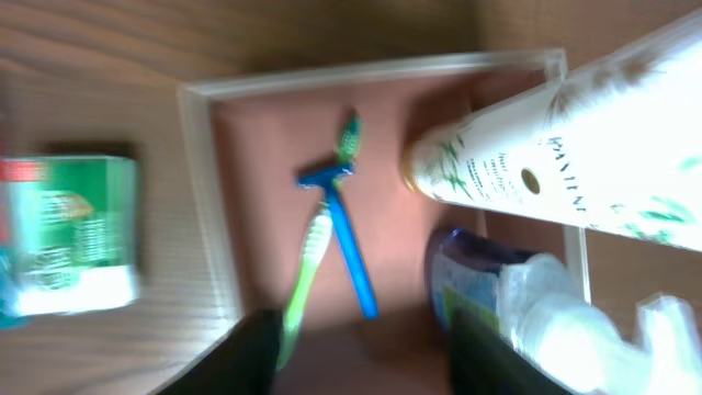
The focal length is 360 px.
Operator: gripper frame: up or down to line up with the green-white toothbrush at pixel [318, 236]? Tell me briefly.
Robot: Go down.
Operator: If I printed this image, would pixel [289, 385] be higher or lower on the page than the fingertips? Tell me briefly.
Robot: Pixel [289, 385] is lower in the image.
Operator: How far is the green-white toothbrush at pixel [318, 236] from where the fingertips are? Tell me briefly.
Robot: Approximately 16.3 centimeters.
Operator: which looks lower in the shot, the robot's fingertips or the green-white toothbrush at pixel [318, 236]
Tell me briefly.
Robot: In the shot, the robot's fingertips appear lower than the green-white toothbrush at pixel [318, 236].
